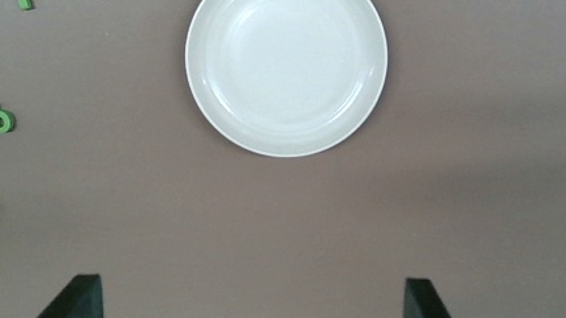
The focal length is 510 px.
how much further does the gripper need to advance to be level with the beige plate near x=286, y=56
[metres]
Around 0.367 metres to go.
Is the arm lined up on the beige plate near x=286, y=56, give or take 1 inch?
No.
